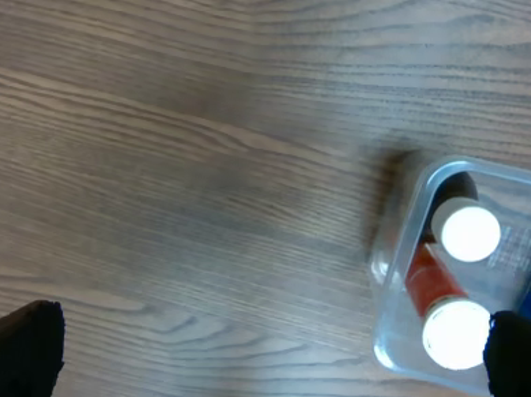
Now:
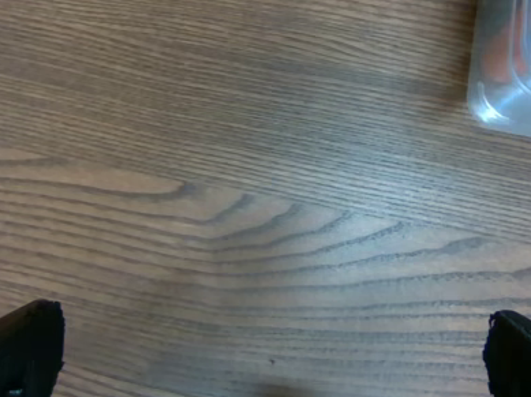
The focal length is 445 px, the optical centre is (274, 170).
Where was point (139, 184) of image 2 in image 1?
[114, 303]
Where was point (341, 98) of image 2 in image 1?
[270, 253]
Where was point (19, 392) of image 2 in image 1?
on the gripper
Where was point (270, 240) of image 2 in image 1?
[211, 348]
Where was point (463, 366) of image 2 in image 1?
out of view
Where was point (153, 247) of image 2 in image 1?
[127, 345]
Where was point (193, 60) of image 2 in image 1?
[151, 211]
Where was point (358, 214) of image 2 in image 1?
[274, 336]
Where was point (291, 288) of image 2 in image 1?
[224, 378]
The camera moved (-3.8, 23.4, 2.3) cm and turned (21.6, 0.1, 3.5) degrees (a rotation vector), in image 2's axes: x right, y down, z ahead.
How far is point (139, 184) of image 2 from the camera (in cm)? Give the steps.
In image 1: (114, 303)
Lens distortion: small
With the camera's turn undone = (114, 303) rotated by (-21.6, -0.1, -3.5) degrees = (93, 534)
Parallax in y = 534 − 184 = 350 px
Pixels from centre = 534 − 170 = 364 px
Depth = (focal length × move down − pixels from centre × move ahead) ÷ parallax = (445 × 23.4 − 364 × 2.3) ÷ 350 = (10413 − 837.2) ÷ 350 = 9575.8 ÷ 350 = 27.4 cm
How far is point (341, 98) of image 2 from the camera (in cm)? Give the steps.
In image 1: (270, 253)
Lens distortion: small
With the camera's turn undone = (270, 253) rotated by (-21.6, -0.1, -3.5) degrees = (280, 450)
Parallax in y = 450 − 98 = 352 px
Pixels from centre = 450 − 170 = 280 px
Depth = (focal length × move down − pixels from centre × move ahead) ÷ parallax = (445 × 23.4 − 280 × 2.3) ÷ 352 = (10413 − 644) ÷ 352 = 9769 ÷ 352 = 27.8 cm
